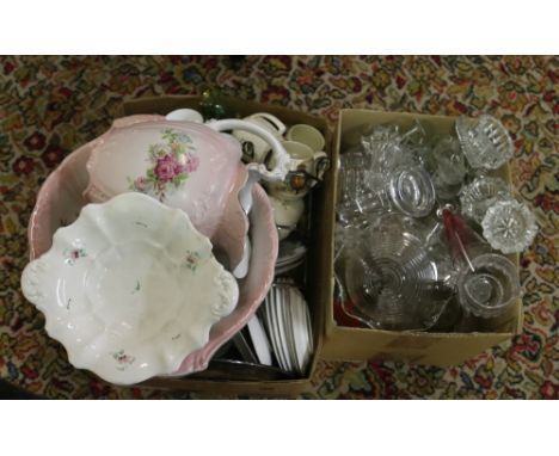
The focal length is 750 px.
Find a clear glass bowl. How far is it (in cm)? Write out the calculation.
Pixel: (393, 276)
Opposite edges: (368, 229), (422, 330)
Size in pixels = sqrt((422 - 368)^2 + (330 - 229)^2) = 115 px
Physical size ≈ 19.8 cm
Distance = focal length * physical size / size in pixels = 750 * 19.8 / 115 = 129.1 cm
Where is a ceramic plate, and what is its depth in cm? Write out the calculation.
Pixel: (129, 288)
Opposite edges: (22, 283), (237, 295)
Size in pixels = sqrt((237 - 22)^2 + (295 - 283)^2) = 215 px
Physical size ≈ 29.0 cm
Distance = focal length * physical size / size in pixels = 750 * 29.0 / 215 = 101.2 cm
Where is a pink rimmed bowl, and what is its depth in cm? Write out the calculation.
Pixel: (71, 204)
Opposite edges: (40, 190), (264, 293)
Size in pixels = sqrt((264 - 40)^2 + (293 - 190)^2) = 247 px
Physical size ≈ 36.3 cm
Distance = focal length * physical size / size in pixels = 750 * 36.3 / 247 = 110.2 cm
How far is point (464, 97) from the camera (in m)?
1.73
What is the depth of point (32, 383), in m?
1.45
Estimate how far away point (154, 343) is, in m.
1.00
